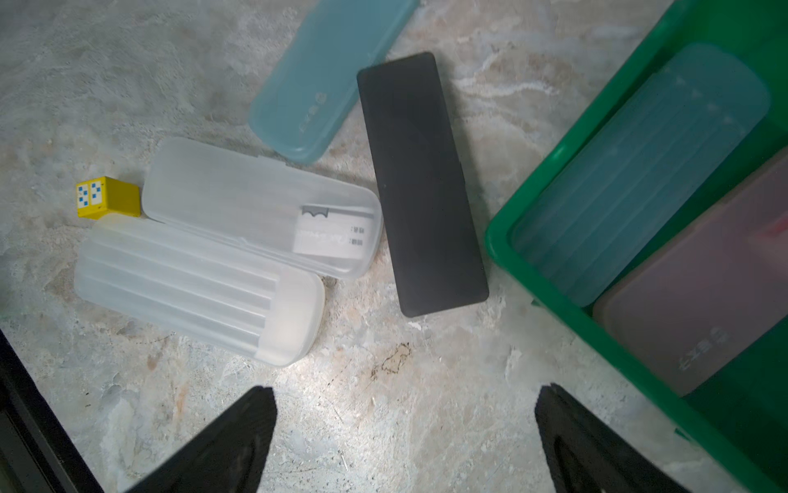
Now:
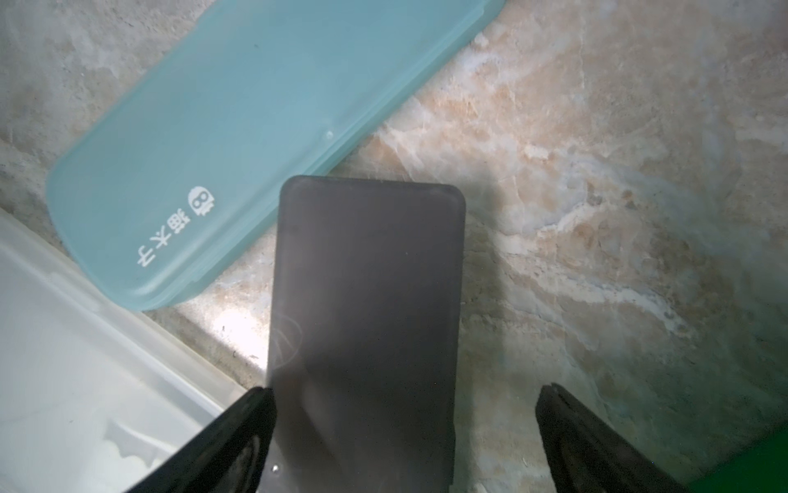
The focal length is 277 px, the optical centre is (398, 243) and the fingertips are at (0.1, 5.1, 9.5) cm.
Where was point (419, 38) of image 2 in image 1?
[395, 6]
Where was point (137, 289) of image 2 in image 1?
[301, 147]
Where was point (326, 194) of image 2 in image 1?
[376, 69]
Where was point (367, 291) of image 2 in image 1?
[402, 102]
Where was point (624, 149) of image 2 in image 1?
[502, 24]
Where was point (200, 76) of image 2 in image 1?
[308, 45]
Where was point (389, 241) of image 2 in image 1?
[407, 80]
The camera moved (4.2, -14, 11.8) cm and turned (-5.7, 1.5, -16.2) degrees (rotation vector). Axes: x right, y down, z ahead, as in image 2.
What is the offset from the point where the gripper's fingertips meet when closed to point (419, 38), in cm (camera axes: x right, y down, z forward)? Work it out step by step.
In image 1: (395, 6)
Lens distortion: small, but non-square pixels can throw off triangulation
Depth ~ 11.1 cm
Right of the camera ~ 0.8 cm
Down from the camera ~ -7.7 cm
From the fingertips = (right, down, depth) - fingertips = (0.8, -7.7, 11.1) - (0.1, 5.1, 9.5) = (0.7, -12.8, 1.6) cm
Between the fingers? no
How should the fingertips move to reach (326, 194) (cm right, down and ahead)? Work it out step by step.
In image 1: (376, 69)
Lens distortion: small, but non-square pixels can throw off triangulation
Depth ~ 9.9 cm
Right of the camera ~ -2.6 cm
Down from the camera ~ -1.6 cm
From the fingertips = (right, down, depth) - fingertips = (-2.6, -1.6, 9.9) - (0.1, 5.1, 9.5) = (-2.7, -6.7, 0.4) cm
Between the fingers? no
